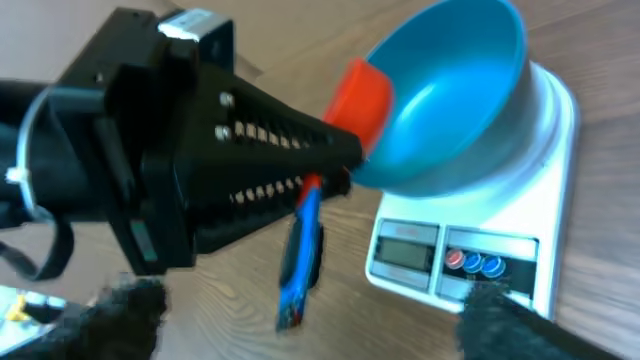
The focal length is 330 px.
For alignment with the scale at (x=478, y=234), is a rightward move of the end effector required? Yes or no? yes
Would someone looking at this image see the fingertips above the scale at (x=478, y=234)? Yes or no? no
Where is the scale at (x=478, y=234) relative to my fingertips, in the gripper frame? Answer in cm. 11.9 cm right / 6.6 cm down / 13.0 cm forward
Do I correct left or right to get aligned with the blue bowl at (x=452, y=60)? right
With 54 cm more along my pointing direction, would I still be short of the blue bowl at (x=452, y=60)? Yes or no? no
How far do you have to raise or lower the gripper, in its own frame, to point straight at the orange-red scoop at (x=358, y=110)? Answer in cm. 3.7 cm up
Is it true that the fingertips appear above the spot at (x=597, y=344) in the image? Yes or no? yes
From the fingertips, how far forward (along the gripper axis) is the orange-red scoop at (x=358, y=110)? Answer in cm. approximately 8.0 cm
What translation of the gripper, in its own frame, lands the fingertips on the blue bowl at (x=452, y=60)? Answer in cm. 12.0 cm right / 4.7 cm up / 23.7 cm forward
